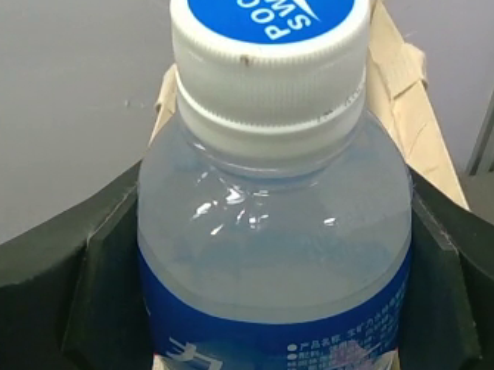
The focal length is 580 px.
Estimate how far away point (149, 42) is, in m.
0.511
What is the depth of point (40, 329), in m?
0.066
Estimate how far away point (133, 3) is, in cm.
48.6
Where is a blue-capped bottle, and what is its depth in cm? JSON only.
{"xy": [276, 192], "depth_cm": 9.1}
